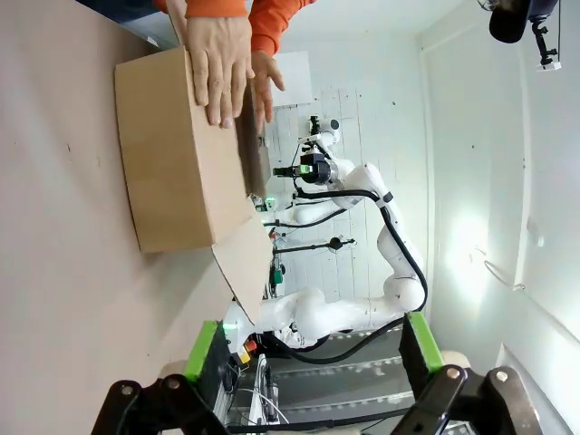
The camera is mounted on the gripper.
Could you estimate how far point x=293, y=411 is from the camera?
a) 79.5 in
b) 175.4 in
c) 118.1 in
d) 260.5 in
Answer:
c
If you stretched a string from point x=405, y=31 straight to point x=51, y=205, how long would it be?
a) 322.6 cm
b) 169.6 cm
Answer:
a
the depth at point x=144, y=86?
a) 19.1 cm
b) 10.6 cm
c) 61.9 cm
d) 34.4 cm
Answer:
d
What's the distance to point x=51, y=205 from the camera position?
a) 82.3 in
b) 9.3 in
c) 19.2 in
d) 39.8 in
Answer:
b
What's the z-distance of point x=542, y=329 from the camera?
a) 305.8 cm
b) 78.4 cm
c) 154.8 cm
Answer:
c
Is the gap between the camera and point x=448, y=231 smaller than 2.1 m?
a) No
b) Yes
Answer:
a
